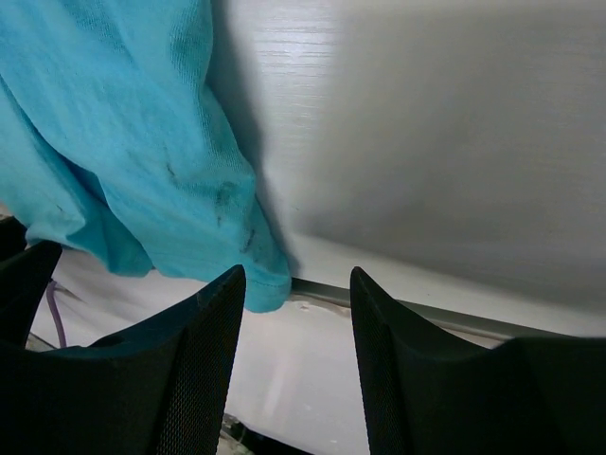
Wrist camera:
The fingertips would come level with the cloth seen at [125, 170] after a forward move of 3 cm.
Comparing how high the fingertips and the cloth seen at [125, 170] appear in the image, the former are lower.
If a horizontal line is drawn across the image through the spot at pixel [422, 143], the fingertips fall below it.
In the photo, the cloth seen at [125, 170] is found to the left of the gripper.
